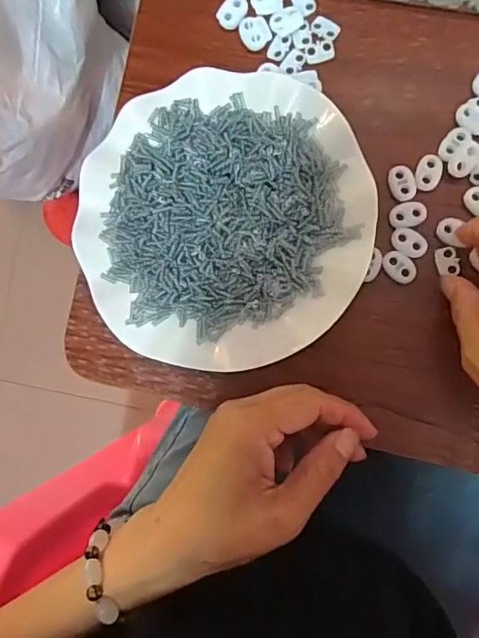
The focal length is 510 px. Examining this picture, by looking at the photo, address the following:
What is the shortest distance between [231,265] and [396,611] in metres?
0.287

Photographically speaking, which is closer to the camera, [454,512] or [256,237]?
[256,237]

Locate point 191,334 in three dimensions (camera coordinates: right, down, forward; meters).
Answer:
(-0.031, 0.010, 0.326)

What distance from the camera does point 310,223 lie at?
0.320m

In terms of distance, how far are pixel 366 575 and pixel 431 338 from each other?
7.81 inches

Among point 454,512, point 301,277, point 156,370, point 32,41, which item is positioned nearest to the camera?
point 301,277

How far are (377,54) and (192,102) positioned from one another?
0.128 metres

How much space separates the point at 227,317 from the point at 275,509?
123 mm

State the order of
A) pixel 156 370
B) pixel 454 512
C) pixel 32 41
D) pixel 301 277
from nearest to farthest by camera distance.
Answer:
pixel 301 277 < pixel 156 370 < pixel 454 512 < pixel 32 41

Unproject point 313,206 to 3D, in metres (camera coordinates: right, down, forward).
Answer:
(0.046, -0.070, 0.320)

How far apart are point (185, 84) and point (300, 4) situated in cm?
9.6

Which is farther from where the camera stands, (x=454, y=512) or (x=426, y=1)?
(x=454, y=512)

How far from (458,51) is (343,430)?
26.0 cm

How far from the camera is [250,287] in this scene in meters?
0.325

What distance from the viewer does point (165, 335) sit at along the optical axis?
0.326 metres

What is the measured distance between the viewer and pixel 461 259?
0.320 m

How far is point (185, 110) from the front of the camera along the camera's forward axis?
331 mm

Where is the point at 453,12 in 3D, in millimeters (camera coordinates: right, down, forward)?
(139, -199, 333)

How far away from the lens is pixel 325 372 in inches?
13.15

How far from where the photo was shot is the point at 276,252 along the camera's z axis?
320mm

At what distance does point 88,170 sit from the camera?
1.081 feet

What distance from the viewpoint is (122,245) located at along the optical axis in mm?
333

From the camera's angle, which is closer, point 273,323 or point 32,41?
point 273,323
